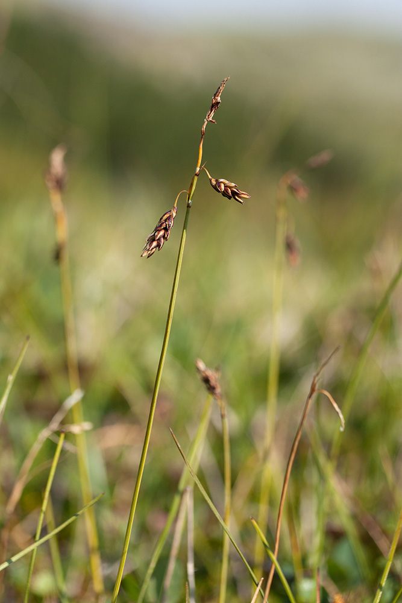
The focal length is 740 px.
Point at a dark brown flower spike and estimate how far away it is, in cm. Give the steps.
Pixel: (214, 104)
Edges: (203, 132), (226, 77)
Span in the image = sqrt((226 - 203)**2 + (132 - 77)**2) = 60 px
Actual span ~ 1.2 cm
Depth = focal length * actual span / span in the image = 740 * 1.2 / 60 = 14.8 cm
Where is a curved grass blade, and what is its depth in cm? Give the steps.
Pixel: (215, 512)
Edges: (169, 428), (262, 596)
Span in the image = sqrt((262 - 169)**2 + (596 - 428)**2) = 192 px
Actual span ~ 4.2 cm
Depth = focal length * actual span / span in the image = 740 * 4.2 / 192 = 16.2 cm
